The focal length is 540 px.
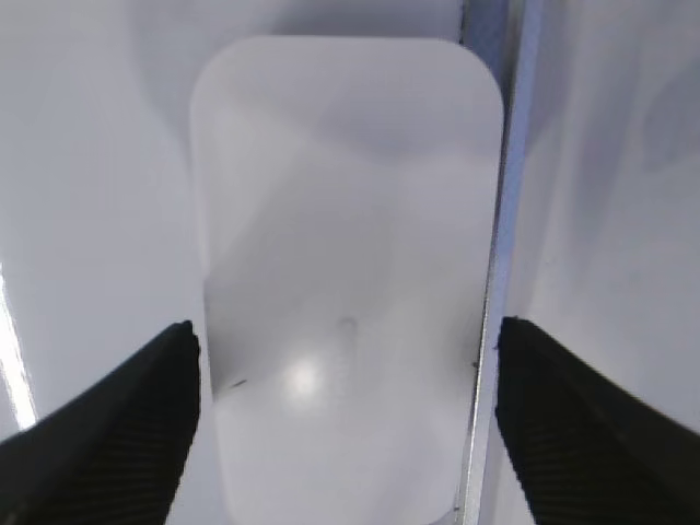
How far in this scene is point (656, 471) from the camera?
0.067 metres

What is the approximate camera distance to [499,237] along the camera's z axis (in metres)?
0.157

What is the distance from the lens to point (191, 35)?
0.124 metres

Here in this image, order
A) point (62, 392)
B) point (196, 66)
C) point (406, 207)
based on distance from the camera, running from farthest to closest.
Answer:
point (62, 392) → point (196, 66) → point (406, 207)

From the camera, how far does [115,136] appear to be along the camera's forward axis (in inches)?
5.19

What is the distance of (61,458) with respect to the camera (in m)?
0.070

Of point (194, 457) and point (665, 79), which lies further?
point (194, 457)

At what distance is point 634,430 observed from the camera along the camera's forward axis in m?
0.077

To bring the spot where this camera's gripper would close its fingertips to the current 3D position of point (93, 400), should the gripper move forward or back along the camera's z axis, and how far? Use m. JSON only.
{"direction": "back", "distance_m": 0.036}

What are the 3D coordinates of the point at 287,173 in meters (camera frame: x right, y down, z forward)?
(-0.012, -0.013, 0.102)

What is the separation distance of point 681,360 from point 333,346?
13.0 cm

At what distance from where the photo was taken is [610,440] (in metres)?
0.075

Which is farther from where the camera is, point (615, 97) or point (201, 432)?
point (201, 432)

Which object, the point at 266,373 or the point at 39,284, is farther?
the point at 39,284

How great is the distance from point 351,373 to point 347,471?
0.099ft

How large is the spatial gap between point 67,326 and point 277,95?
0.325ft

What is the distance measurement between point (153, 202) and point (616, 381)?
0.156 meters

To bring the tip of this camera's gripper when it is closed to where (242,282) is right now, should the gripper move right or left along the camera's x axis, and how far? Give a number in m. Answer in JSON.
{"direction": "left", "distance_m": 0.021}

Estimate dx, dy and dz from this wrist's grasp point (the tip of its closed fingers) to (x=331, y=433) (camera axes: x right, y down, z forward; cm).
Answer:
(-0.4, 1.9, 0.4)

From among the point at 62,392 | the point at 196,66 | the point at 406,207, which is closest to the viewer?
the point at 406,207

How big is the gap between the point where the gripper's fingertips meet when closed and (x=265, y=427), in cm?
2.5

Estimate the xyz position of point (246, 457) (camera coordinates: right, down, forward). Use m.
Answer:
(-0.025, 0.051, 0.127)

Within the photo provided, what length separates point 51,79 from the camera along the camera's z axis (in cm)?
12.6

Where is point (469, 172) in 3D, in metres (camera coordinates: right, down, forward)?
(0.023, -0.014, 0.106)

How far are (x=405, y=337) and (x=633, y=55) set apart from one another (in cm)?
9.4

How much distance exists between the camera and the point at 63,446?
73 millimetres
